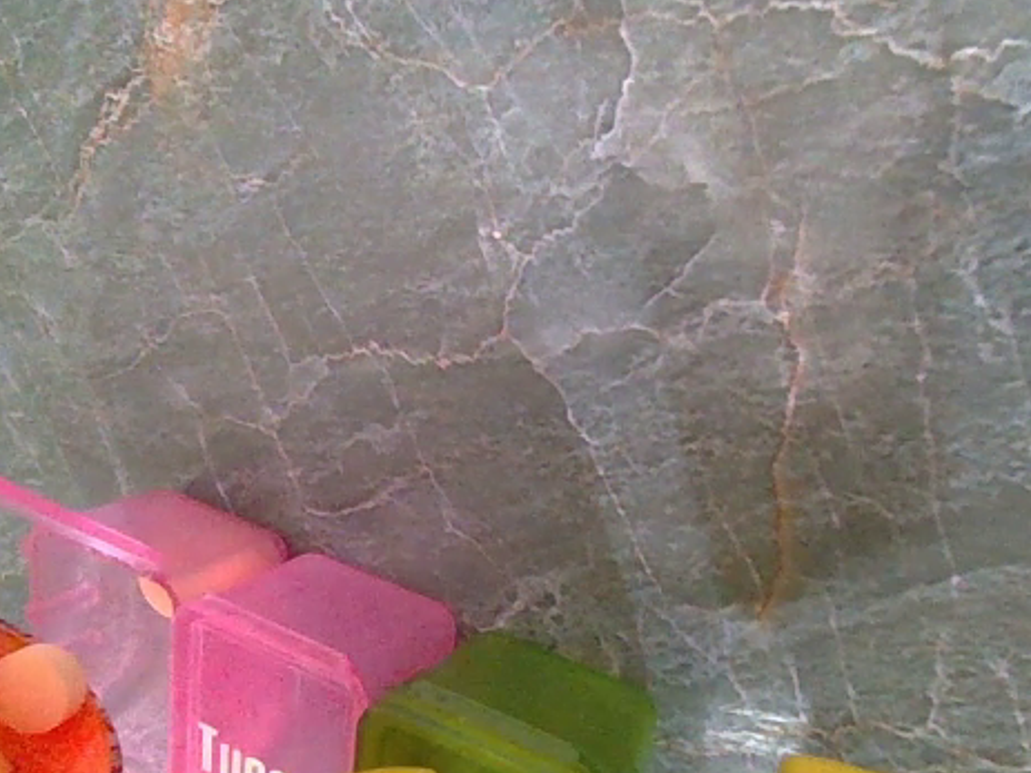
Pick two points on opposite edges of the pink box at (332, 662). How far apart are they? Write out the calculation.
Real size ≈ 3.6 cm
Opposite edges: (171, 708), (454, 628)
Size in pixels = √((454 − 171)² + (708 − 628)²) = 294 px
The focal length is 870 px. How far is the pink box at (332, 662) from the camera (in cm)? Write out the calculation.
Distance from the camera = focal length × real size ÷ size in pixels = 870 × 3.6 ÷ 294 = 10.7 cm
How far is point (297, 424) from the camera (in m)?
0.118
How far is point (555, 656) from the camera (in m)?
0.108
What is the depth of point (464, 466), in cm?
10.8
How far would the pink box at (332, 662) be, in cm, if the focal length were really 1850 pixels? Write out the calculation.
Distance from the camera = focal length × real size ÷ size in pixels = 1850 × 3.6 ÷ 294 = 22.7 cm
